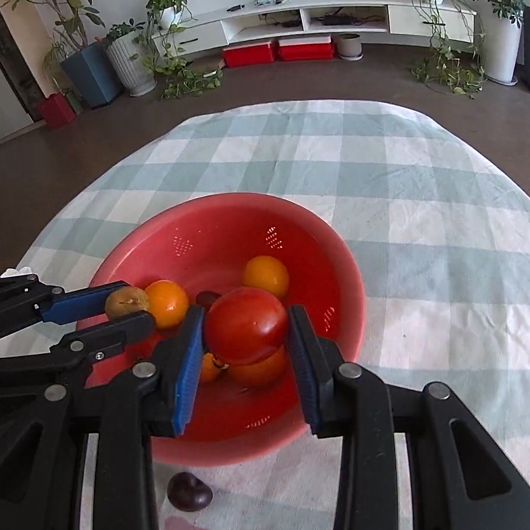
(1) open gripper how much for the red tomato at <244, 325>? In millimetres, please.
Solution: Just about 32 millimetres.
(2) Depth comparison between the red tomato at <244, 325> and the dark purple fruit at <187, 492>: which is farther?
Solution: The more distant is the dark purple fruit.
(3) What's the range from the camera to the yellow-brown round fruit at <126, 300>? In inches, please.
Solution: 6.5 inches.
